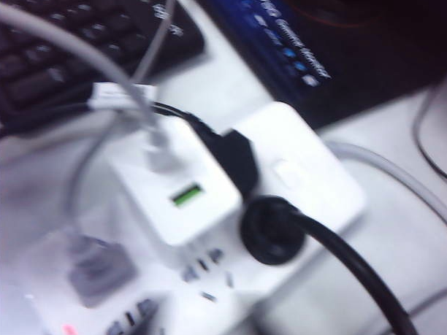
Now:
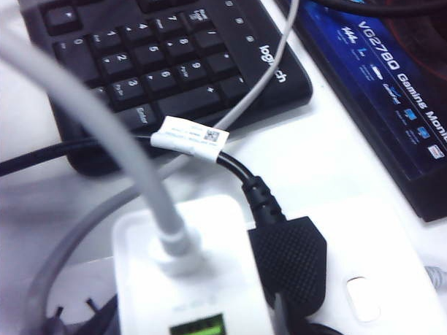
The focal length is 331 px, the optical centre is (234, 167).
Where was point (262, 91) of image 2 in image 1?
[160, 44]
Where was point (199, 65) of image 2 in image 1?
[100, 26]
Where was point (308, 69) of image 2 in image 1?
[201, 22]
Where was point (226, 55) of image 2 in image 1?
[123, 15]
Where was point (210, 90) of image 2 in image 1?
[112, 46]
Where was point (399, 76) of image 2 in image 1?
[277, 21]
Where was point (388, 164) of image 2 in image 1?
[274, 94]
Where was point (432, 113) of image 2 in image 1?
[306, 49]
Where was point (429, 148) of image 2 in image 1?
[306, 78]
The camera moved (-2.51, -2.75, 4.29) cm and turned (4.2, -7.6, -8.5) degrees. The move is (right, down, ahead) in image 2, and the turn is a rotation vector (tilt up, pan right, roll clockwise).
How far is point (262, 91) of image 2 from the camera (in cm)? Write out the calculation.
In image 1: (160, 44)
Lens distortion: small
Corrected for the turn = (160, 44) rotated by (-4.2, 7.6, 8.5) degrees = (222, 67)
Shift in x = 222 - 262 = -40 px
Pixels from centre = 222 - 234 = -12 px
Depth = (focal length * move right - pixels from centre * move ahead) / shift = (331 * (-2.51) - (-12) * 4.29) / (-40) = (-830.81 - (-51.48)) / (-40) = -779.33 / (-40) = 19.5 cm
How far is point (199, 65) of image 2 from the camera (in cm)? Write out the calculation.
In image 1: (100, 26)
Lens distortion: small
Corrected for the turn = (100, 26) rotated by (-4.2, 7.6, 8.5) degrees = (170, 45)
Shift in x = 170 - 199 = -29 px
Pixels from centre = 170 - 234 = -64 px
Depth = (focal length * move right - pixels from centre * move ahead) / shift = (331 * (-2.51) - (-64) * 4.29) / (-29) = (-830.81 - (-274.56)) / (-29) = -556.25 / (-29) = 19.2 cm
